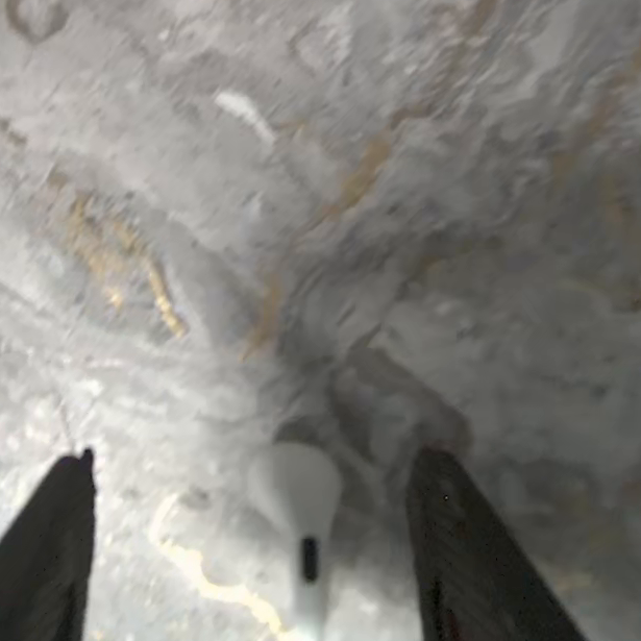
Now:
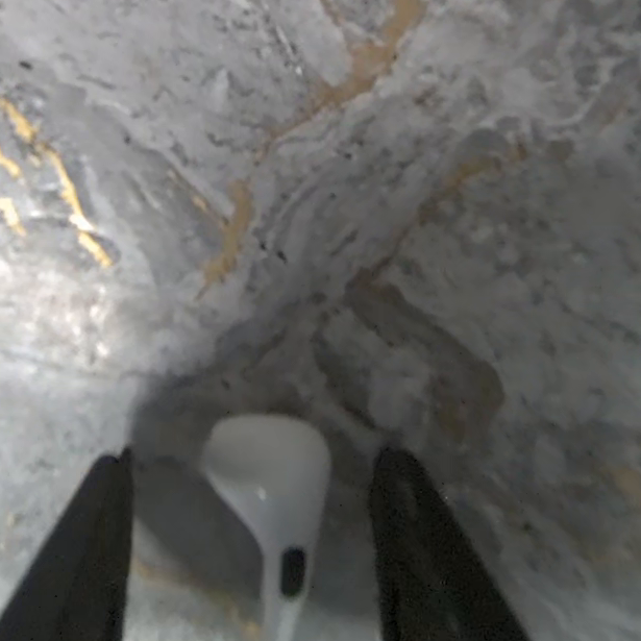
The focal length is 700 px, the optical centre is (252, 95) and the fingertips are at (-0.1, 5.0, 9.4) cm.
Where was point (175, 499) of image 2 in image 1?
[231, 526]
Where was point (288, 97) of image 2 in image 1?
[301, 211]
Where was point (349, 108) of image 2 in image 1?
[343, 218]
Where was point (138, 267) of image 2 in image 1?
[201, 336]
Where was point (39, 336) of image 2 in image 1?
[132, 390]
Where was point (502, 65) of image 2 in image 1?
[446, 184]
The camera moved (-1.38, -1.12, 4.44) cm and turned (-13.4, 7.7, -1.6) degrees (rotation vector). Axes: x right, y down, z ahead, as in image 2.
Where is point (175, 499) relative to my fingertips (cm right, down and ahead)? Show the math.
Match in image 1: (231, 526)
Lens distortion: small
Without the rotation = (231, 526) rotated by (13.4, -7.7, 1.6) degrees = (134, 327)
Shift in y = 327 - 499 = -172 px
Pixels from centre = 327 - 95 = 232 px
Depth = (focal length · move down - pixels from centre · move ahead) / shift = (700 · (-1.12) - 232 · 4.44) / (-172) = (-784 - 1030.08) / (-172) = -1814.08 / (-172) = 10.5 cm
Right of the camera ≈ -1.2 cm
Down from the camera ≈ 5.7 cm
From the fingertips = (right, down, depth) - fingertips = (-1.2, 5.7, 10.5) - (-0.1, 5.0, 9.4) = (-1.1, 0.7, 1.1) cm
Would closing now pinch that exact spot? maybe
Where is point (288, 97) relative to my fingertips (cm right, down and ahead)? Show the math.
Match in image 1: (301, 211)
Lens distortion: small
Without the rotation = (301, 211) rotated by (13.4, -7.7, 1.6) degrees = (205, 46)
Shift in x = 205 - 288 = -83 px
Pixels from centre = 205 - 252 = -47 px
Depth = (focal length · move right - pixels from centre · move ahead) / shift = (700 · (-1.38) - (-47) · 4.44) / (-83) = (-966 - (-208.68)) / (-83) = -757.32 / (-83) = 9.1 cm
Right of the camera = (x - centre x) · depth / focal length = (288 - 252) · 9.1 / 700 = 0.5 cm
Down from the camera = (y - centre y) · depth / focal length = (97 - 95) · 9.1 / 700 = 0.0 cm
From the fingertips = (right, down, depth) - fingertips = (0.5, 0.0, 9.1) - (-0.1, 5.0, 9.4) = (0.6, -5.0, -0.3) cm
Would closing now pinch that exact spot? no
